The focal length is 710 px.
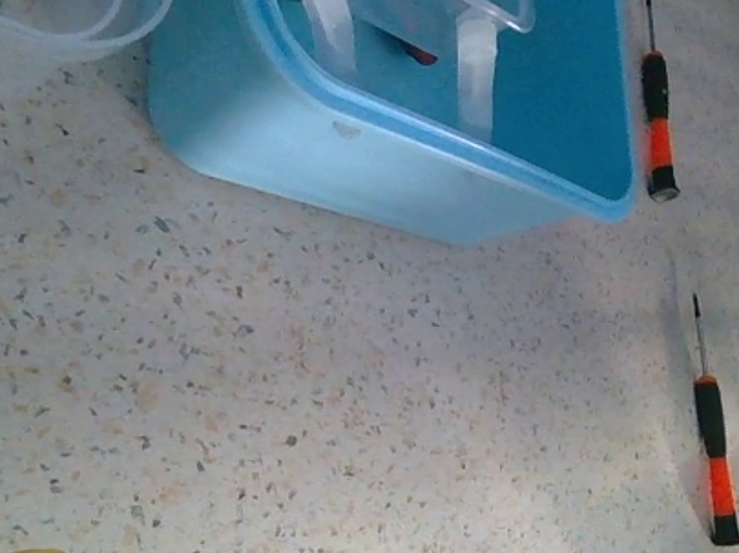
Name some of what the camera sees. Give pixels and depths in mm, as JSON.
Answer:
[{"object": "case", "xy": [384, 152], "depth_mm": 189}]

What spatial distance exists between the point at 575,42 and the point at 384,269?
11.3cm

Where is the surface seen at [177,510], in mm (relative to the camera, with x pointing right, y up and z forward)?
(-51, -63, 190)

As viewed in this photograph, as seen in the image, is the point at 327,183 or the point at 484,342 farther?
the point at 484,342

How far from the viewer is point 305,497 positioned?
0.708 feet

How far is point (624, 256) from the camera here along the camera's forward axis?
1.223 ft

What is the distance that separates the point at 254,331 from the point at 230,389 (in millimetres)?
20

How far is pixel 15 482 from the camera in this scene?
16.7 centimetres

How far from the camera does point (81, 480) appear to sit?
0.580 ft

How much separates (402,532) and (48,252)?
0.460ft

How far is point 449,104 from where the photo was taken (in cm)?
29.2

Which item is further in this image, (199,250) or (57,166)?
(199,250)

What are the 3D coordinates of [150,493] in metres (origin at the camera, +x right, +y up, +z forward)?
(-0.057, -0.057, 0.186)

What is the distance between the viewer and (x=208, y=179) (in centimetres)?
22.0

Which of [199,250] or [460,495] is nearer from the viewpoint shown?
[199,250]

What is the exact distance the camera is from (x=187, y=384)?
20.0 cm

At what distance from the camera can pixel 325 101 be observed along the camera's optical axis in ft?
0.53

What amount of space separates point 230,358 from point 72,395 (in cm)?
4.6
